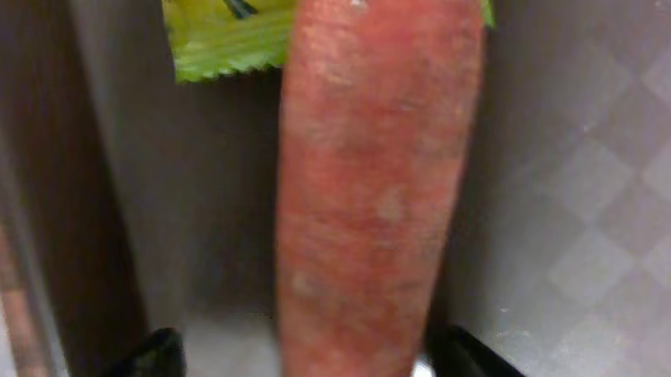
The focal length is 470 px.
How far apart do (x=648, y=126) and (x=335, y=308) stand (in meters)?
0.067

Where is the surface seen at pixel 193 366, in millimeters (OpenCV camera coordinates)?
(-31, 39, 101)

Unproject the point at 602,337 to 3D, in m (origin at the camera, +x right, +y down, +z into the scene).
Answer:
(0.054, 0.030, 0.098)

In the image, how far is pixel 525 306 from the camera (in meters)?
0.097

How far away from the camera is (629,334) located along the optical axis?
98 millimetres

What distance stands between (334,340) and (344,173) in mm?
26

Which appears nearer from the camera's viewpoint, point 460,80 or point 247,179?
point 460,80

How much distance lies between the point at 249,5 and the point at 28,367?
0.299 ft

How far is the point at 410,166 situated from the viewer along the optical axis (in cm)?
6.3

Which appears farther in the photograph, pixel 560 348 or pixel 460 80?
pixel 560 348

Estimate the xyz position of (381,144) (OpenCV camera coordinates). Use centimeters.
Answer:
(0.6, -0.6, 6.2)

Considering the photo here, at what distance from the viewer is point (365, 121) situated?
6.1 centimetres

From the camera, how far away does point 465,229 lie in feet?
0.308

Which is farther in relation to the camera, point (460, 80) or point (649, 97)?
point (649, 97)

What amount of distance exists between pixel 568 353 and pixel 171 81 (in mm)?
96

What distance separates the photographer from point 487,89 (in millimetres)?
88

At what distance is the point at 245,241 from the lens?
0.311 ft

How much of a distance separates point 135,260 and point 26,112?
3.6 cm

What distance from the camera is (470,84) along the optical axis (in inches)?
2.52

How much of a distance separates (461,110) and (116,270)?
0.076 meters

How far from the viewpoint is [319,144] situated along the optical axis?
63 mm
